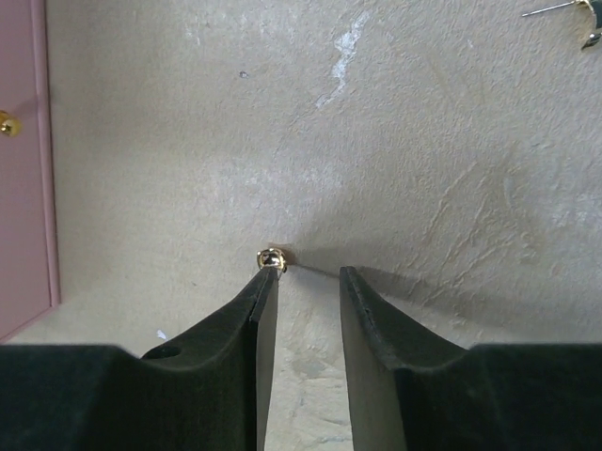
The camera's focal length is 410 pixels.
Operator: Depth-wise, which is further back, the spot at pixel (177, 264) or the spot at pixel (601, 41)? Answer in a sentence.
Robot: I think the spot at pixel (177, 264).
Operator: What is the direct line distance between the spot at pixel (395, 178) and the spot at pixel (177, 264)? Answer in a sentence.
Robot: I'd say 0.106 meters.
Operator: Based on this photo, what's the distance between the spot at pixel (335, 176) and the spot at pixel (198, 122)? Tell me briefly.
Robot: Estimated: 0.055 meters.
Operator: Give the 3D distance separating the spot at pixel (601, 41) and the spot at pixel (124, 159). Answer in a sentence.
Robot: I'd say 0.165 meters.
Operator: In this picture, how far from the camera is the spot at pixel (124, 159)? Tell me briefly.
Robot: 0.171 meters.
